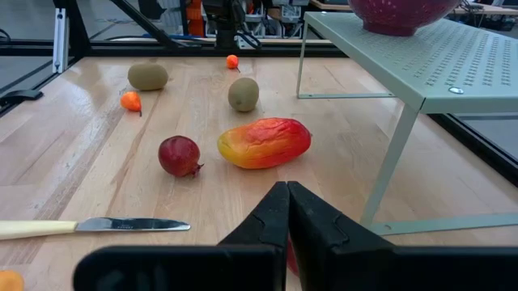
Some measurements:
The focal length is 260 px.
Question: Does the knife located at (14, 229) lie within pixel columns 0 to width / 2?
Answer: yes

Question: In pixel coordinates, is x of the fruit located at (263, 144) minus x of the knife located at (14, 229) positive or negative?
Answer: positive

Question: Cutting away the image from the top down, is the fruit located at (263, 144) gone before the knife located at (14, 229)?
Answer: yes

